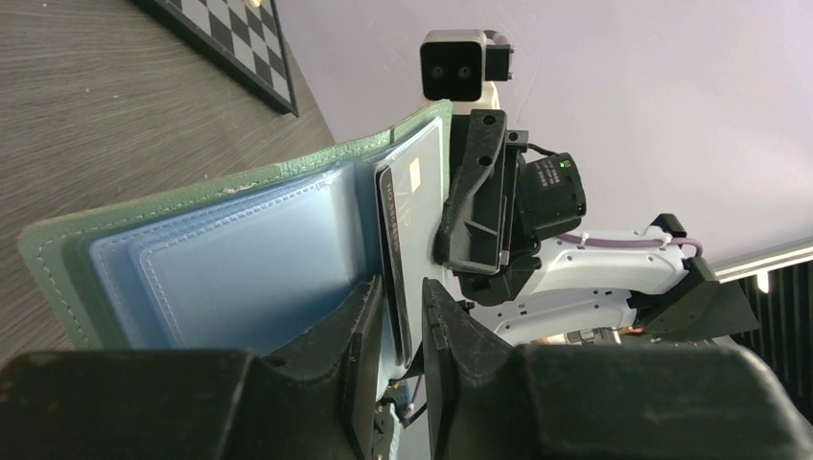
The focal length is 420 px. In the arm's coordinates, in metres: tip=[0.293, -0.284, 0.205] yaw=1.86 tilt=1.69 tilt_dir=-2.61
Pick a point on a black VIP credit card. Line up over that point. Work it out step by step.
Black VIP credit card: at (387, 210)
Where the gripper would land: (35, 416)
Offset right in the picture ≈ -0.021 m (measured parallel to the ground, though from here the point appears right of the landing spot)
Offset up in the picture ≈ 0.013 m
Picture right, in the arm's axes = (cos(yaw), sin(yaw)) = (cos(1.86), sin(1.86)) = (-0.285, 0.958)
Picture up, in the arm's axes = (-sin(yaw), cos(yaw)) = (-0.958, -0.285)
Move = offset right × picture right + offset up × picture up = -0.021 × (-0.285, 0.958) + 0.013 × (-0.958, -0.285) = (-0.006, -0.024) m
Target = tip + move = (0.293, -0.284) + (-0.006, -0.024) = (0.287, -0.308) m
Distance to move = √((-0.006)² + (-0.024)²) = 0.025 m
Lined up already (within 0.02 m)? 0.025 ≥ 0.02, so no
